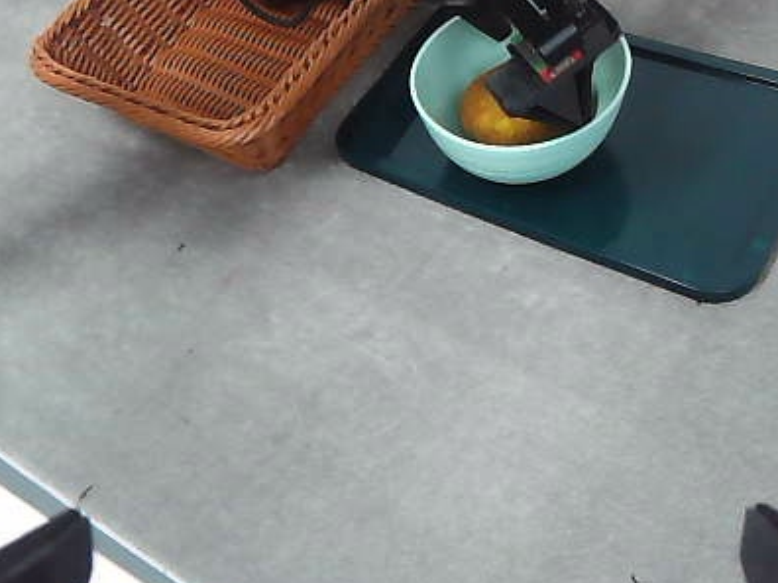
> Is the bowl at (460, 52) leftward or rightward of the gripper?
right
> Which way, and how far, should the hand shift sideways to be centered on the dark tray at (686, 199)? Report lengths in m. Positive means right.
0.149
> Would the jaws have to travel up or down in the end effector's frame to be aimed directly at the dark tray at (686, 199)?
down
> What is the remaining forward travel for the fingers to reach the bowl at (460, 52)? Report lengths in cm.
43.6
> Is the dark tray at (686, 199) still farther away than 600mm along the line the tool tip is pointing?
Nope.
